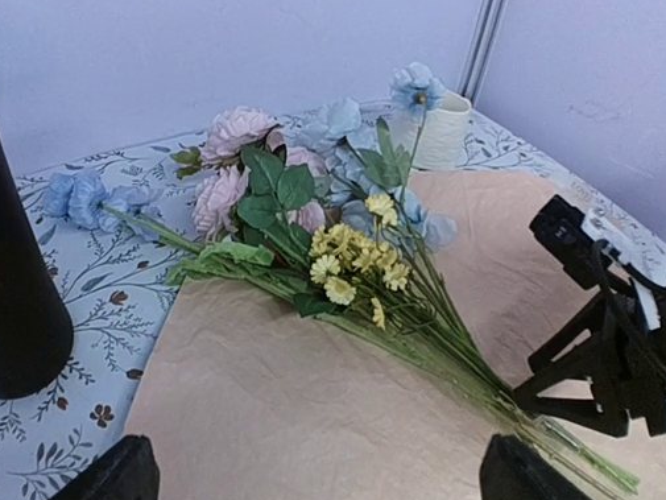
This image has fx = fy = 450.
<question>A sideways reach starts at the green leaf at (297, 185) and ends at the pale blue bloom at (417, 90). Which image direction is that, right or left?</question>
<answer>right</answer>
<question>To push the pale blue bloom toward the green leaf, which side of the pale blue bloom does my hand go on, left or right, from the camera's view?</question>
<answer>right</answer>
